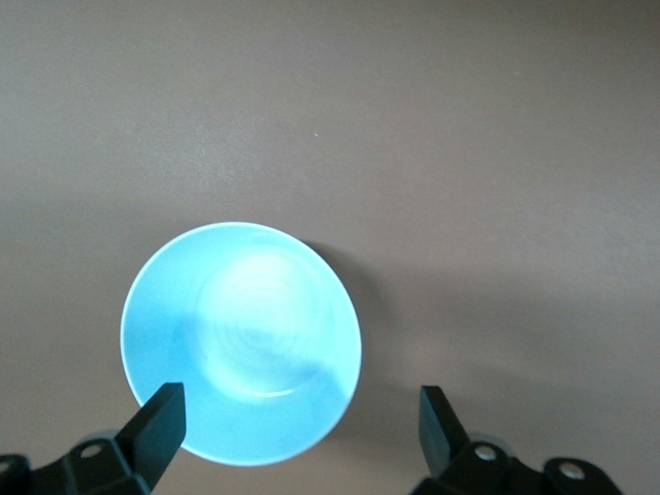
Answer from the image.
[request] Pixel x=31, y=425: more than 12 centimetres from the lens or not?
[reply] Yep.
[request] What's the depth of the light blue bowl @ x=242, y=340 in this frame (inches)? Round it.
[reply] It's 9 inches away.
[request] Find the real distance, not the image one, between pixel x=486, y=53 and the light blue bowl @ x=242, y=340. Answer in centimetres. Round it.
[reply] Approximately 21 centimetres.
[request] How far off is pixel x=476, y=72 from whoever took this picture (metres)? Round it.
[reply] Somewhere near 0.22 metres.
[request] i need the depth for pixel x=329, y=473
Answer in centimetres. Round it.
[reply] Estimated at 24 centimetres.
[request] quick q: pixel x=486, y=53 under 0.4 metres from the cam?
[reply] Yep.
